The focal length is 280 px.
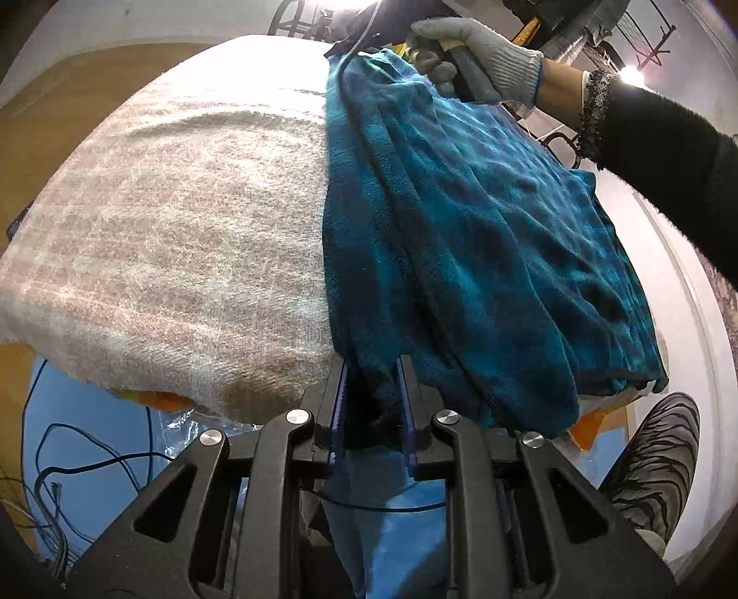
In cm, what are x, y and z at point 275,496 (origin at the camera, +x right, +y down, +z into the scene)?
(-2.0, 4.4, 4.8)

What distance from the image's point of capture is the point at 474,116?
0.401 metres

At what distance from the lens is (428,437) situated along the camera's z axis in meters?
0.073

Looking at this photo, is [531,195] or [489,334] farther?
[531,195]

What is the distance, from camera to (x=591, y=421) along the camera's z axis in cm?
20.5

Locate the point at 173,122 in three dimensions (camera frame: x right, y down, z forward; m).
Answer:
(-0.172, -0.151, 0.171)

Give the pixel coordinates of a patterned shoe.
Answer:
(660, 461)

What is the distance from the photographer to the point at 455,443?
0.067m

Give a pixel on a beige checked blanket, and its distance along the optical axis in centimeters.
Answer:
[175,221], 13.5 centimeters

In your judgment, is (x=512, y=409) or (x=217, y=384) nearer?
(x=217, y=384)

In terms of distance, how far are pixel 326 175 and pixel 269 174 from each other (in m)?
0.042

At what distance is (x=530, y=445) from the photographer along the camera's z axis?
61 mm

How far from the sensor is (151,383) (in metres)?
0.102

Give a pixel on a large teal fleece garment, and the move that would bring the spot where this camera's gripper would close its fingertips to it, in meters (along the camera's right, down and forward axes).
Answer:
[485,240], offset (0.080, -0.072, 0.053)

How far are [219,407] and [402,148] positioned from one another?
0.217 m

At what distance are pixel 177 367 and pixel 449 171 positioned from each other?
0.225 meters

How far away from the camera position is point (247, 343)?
0.401 ft

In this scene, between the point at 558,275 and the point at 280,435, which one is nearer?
the point at 280,435

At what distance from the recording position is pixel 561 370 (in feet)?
0.480

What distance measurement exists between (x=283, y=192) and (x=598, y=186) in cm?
193.9
